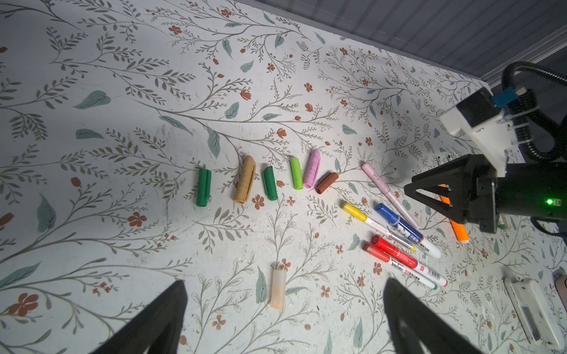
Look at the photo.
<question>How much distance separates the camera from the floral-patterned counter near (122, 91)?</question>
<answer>Roughly 23.2 centimeters</answer>
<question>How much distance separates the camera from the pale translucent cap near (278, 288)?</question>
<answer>Roughly 22.3 centimeters</answer>
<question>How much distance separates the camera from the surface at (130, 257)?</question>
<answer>Roughly 19.1 centimeters</answer>
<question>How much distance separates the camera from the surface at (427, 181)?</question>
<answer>Roughly 28.3 centimeters</answer>
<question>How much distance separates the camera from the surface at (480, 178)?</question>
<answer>Roughly 22.6 centimeters</answer>
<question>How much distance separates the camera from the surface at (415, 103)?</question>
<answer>Roughly 46.1 centimeters</answer>
